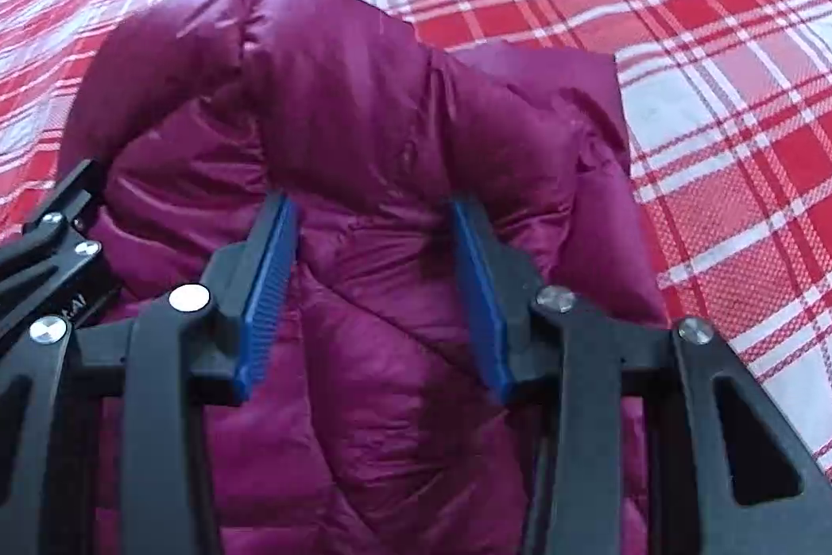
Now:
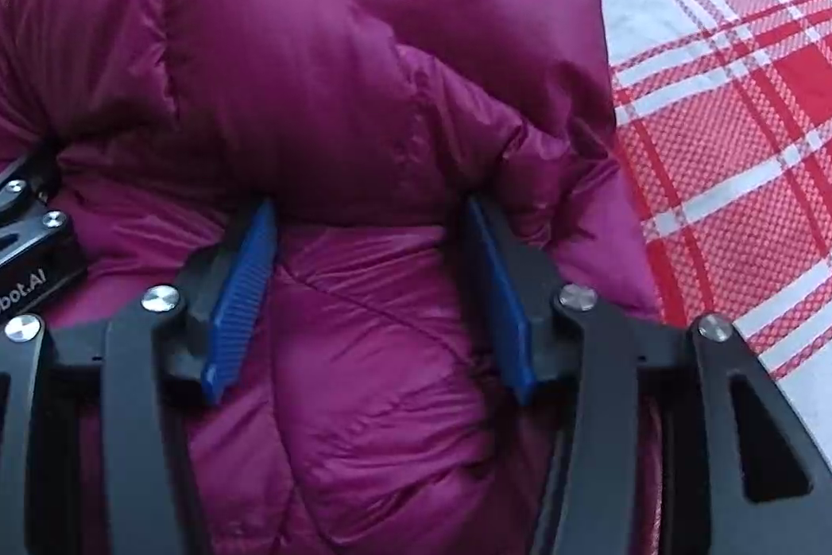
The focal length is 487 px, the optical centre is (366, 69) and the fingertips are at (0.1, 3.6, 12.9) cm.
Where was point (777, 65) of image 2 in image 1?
[774, 146]
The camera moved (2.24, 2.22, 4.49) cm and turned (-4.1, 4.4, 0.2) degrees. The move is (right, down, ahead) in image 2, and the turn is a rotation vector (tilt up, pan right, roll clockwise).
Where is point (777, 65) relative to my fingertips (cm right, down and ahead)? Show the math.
Same point in image 1: (774, 146)
Lens distortion: too large to triangulate
Depth by eye ≈ 12.4 cm
Right of the camera ≈ 14.4 cm
Down from the camera ≈ -0.2 cm
From the fingertips = (right, down, depth) - fingertips = (14.4, -0.2, 12.4) - (0.1, 3.6, 12.9) = (14.3, -3.8, -0.5) cm
Between the fingers? no
